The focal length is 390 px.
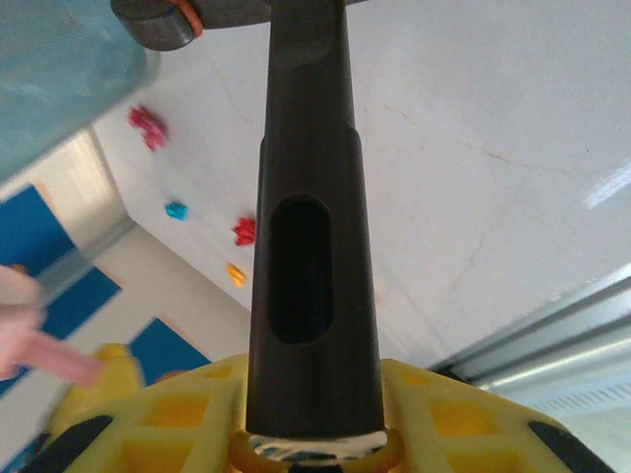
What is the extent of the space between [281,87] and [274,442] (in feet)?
0.250

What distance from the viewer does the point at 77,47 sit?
347mm

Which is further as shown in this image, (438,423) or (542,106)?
(542,106)

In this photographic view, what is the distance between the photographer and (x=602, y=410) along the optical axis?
0.396 metres

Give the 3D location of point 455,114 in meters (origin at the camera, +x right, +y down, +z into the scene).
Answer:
(0.101, -0.087, 0.276)

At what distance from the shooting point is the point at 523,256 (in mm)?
325

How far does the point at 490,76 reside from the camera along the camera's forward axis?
0.245m

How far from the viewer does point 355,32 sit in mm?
278

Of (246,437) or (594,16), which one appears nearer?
(246,437)

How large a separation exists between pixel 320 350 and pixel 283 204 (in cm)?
3.1

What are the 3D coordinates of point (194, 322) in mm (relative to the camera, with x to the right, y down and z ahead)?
(-277, 201, 900)

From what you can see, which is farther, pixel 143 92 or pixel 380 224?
pixel 143 92

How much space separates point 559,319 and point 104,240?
0.957m

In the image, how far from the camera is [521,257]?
0.327 meters

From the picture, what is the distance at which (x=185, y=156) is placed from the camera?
56.1 centimetres

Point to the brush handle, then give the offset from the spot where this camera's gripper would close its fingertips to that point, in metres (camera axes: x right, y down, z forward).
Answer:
(311, 245), offset (-0.002, -0.032, -0.014)

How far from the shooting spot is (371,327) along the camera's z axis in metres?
0.072
